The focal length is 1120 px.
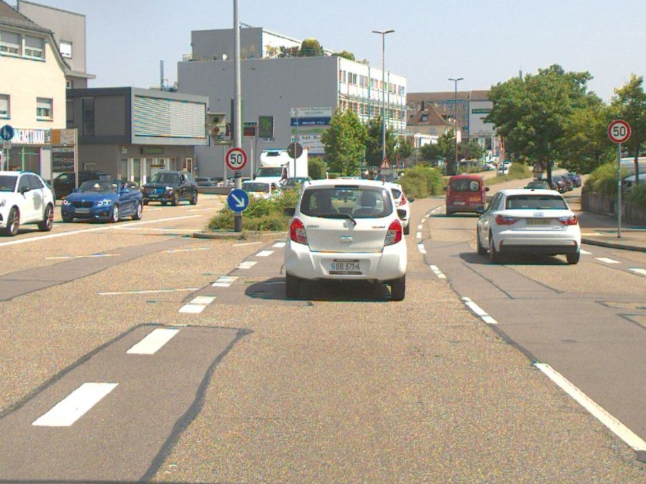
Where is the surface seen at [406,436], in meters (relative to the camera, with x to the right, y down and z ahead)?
(0.51, 1.13, 6.90)

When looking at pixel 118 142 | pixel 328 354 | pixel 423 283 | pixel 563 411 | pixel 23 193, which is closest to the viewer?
pixel 563 411

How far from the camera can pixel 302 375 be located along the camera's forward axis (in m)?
8.99

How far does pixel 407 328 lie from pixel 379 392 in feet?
11.7

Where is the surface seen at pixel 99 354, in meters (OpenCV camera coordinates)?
(-1.97, 0.94, 9.86)

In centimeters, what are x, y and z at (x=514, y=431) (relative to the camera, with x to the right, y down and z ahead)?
(122, 115, 726)

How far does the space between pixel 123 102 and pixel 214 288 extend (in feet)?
205

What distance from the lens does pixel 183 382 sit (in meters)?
8.59

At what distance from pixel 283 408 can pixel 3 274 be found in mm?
10937

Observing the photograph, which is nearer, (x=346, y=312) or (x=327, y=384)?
(x=327, y=384)

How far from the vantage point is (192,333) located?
11.3 metres

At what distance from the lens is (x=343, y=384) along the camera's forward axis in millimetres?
8608

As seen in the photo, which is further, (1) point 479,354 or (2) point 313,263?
(2) point 313,263

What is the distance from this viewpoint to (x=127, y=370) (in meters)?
9.08

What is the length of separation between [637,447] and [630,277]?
484 inches

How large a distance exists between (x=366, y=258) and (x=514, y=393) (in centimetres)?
563

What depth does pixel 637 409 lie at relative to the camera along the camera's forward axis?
25.8ft

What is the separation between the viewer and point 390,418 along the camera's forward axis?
745cm

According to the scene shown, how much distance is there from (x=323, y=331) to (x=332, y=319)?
0.84 metres

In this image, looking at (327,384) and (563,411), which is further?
(327,384)

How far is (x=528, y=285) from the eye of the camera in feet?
56.3

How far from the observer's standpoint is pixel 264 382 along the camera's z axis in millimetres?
8598

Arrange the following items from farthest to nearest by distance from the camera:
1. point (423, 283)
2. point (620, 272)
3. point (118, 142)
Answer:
point (118, 142)
point (620, 272)
point (423, 283)
